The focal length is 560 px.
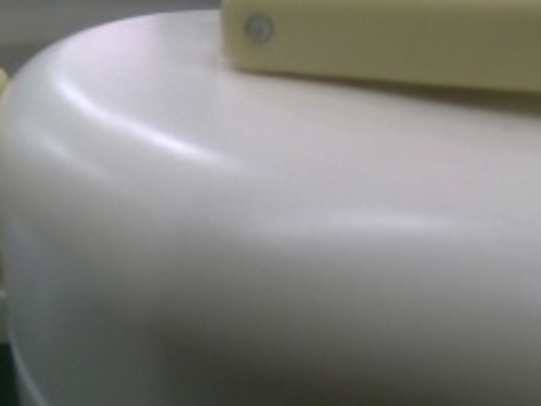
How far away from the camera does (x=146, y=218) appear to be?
5.0 centimetres

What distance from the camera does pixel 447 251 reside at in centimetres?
4.6

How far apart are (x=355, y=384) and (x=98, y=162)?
32 mm

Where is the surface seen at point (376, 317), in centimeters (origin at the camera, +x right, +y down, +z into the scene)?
(0.9, 0.9, 4.5)

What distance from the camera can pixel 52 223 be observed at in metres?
0.054

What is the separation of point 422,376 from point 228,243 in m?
0.019

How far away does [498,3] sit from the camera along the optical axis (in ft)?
0.182

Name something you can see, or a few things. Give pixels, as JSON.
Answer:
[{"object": "flat yellow lever", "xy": [521, 14]}]

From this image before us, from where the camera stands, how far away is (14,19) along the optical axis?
1.255 meters

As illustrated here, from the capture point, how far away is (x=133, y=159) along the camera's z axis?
0.176 ft

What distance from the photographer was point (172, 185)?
5.1 centimetres

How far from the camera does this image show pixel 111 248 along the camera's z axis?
0.166 ft

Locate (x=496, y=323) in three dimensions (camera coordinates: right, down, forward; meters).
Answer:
(0.018, 0.010, 0.044)
